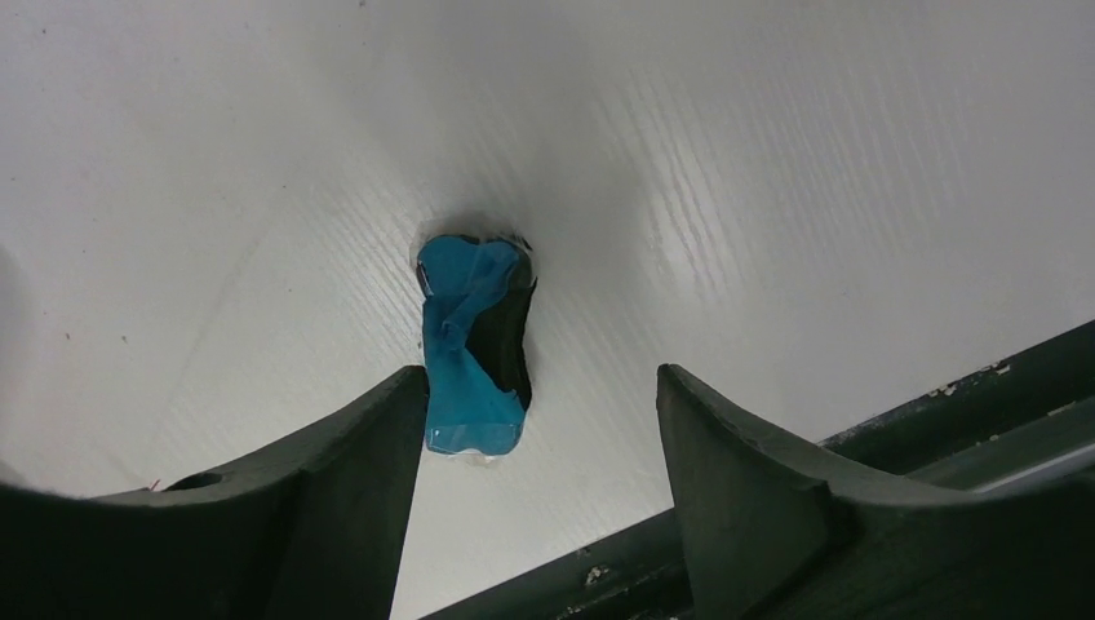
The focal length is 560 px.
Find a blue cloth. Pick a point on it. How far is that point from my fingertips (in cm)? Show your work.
Where the fingertips would meet: at (538, 375), depth: about 15.0 cm
Blue cloth: at (473, 413), depth: about 17.7 cm
Ahead = object depth - fingertip depth = 17.7 - 15.0 = 2.7 cm
Right of the fingertips: about -2.1 cm
Down from the fingertips: about 1.6 cm
Total distance = sqrt(ahead^2 + right^2 + down^2) = sqrt(2.7^2 + (-2.1)^2 + 1.6^2) = 3.8 cm
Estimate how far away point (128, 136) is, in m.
0.177
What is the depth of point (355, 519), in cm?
9.4
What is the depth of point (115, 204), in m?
0.184
